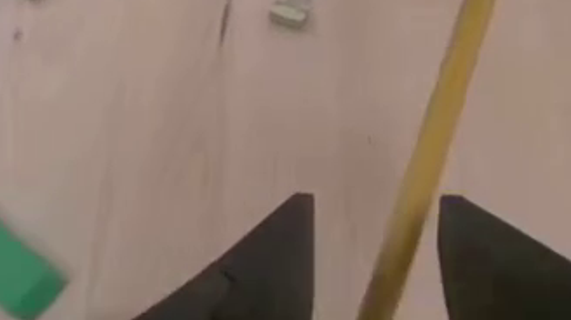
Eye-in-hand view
(1) In the picture, would the green block @ (20, 279) be moved right or left to get to the small scrap @ (289, 13)?
Solution: right
(2) with the small scrap @ (289, 13) as reference, is the green block @ (20, 279) up or down in the image
Solution: down
(3) Would the fingertips move past the green block @ (20, 279) with the gripper advancing 3.6 centimetres? True or false?
Solution: false
